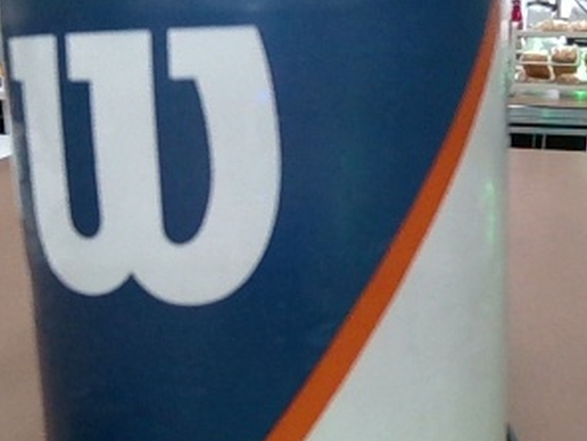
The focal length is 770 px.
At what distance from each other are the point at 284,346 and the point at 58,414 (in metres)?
0.035

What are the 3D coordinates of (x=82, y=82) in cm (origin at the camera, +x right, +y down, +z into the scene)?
(-2.3, -1.5, 8.6)

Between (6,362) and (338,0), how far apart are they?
0.416 metres

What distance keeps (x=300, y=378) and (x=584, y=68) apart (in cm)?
202.9

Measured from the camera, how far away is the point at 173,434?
3.68 inches

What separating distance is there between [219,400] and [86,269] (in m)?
0.022

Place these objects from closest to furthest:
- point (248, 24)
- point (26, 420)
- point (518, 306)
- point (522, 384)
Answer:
1. point (248, 24)
2. point (26, 420)
3. point (522, 384)
4. point (518, 306)

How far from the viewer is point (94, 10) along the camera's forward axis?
8.3 centimetres

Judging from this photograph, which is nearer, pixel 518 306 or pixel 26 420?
pixel 26 420

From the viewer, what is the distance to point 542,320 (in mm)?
502

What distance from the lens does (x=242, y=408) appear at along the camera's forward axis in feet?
0.298

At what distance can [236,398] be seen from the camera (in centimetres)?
9.1

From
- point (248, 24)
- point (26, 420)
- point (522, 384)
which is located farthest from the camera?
point (522, 384)

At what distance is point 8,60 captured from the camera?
0.094 meters

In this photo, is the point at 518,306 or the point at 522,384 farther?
the point at 518,306

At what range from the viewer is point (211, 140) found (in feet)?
0.274

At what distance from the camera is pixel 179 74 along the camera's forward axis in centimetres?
8.2

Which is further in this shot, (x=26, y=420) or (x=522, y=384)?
(x=522, y=384)

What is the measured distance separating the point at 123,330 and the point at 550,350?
411 millimetres

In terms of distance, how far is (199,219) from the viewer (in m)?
0.086

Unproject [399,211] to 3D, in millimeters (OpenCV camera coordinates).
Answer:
(12, -1, 88)

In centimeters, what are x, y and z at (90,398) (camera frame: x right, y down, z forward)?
(-2.5, 2.2, 9.8)
